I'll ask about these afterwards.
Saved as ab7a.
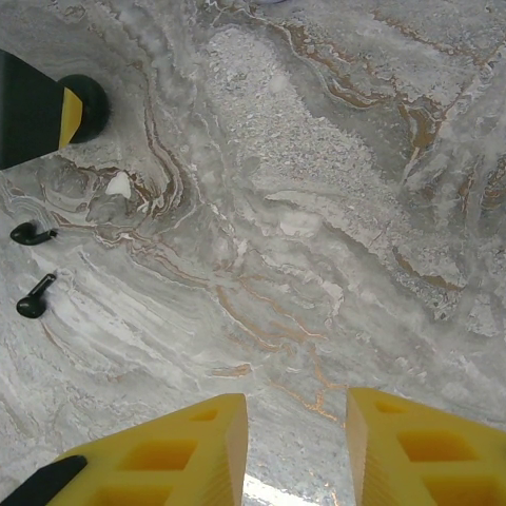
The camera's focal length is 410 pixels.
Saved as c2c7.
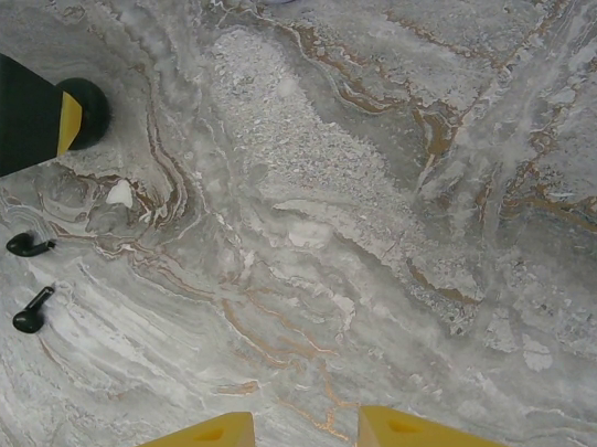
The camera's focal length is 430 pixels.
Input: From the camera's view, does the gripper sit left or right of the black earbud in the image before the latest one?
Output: right
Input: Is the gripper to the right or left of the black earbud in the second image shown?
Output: right
